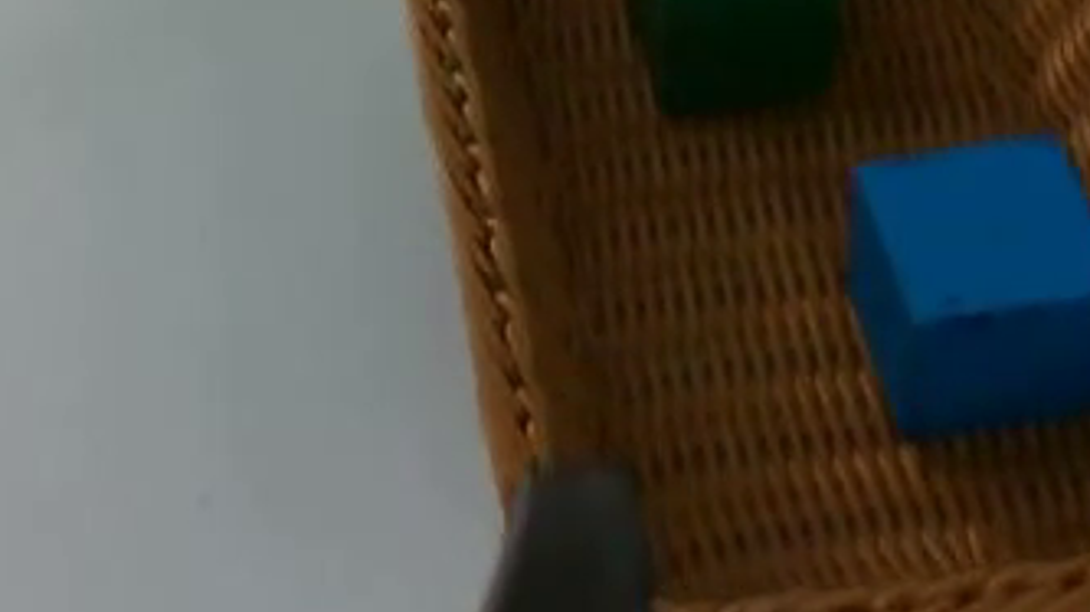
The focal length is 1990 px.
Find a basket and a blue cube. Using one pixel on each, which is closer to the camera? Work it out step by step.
Basket: pixel (653, 263), depth ~ 52.9 cm
Blue cube: pixel (986, 270), depth ~ 45.6 cm
Comparison: 45.6 < 52.9
Closer to the camera: blue cube
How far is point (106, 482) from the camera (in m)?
0.50
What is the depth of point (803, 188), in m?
0.54
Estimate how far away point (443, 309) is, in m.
0.53
